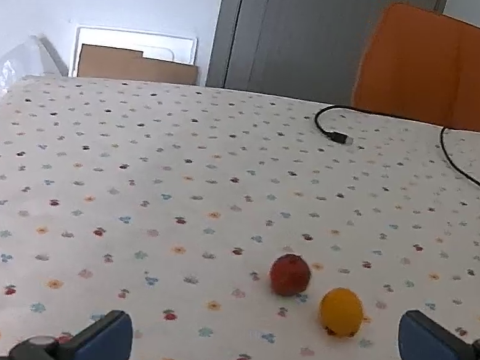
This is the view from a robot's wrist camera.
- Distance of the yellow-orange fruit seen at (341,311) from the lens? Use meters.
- 0.244 meters
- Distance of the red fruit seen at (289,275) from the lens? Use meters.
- 0.263 meters
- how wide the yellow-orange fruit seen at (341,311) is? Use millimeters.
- 25 millimeters
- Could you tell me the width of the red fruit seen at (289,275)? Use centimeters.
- 2.4 centimeters
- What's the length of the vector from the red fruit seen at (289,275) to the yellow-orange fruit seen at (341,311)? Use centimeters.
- 3.8 centimeters
